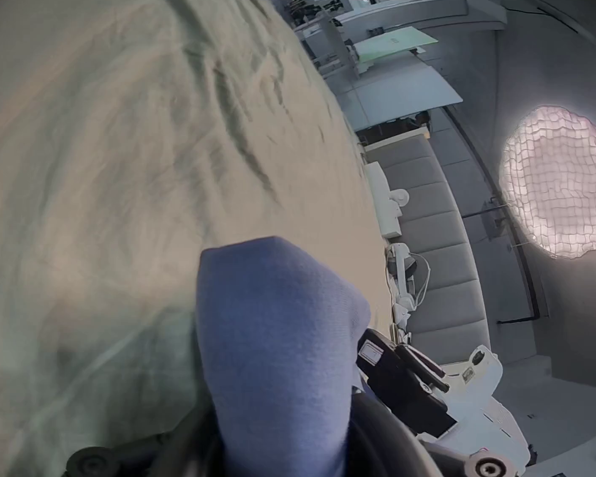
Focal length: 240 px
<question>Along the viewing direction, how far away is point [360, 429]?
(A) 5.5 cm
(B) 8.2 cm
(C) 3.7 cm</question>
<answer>(A) 5.5 cm</answer>
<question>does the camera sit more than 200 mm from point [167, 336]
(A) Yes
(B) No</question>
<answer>(B) No</answer>
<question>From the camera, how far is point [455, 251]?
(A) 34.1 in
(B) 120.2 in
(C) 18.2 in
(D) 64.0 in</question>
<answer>(A) 34.1 in</answer>
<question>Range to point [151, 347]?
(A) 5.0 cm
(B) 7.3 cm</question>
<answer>(B) 7.3 cm</answer>
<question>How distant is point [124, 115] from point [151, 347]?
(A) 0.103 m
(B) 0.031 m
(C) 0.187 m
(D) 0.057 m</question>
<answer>(A) 0.103 m</answer>
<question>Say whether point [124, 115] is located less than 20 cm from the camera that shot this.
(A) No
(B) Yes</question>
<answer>(B) Yes</answer>
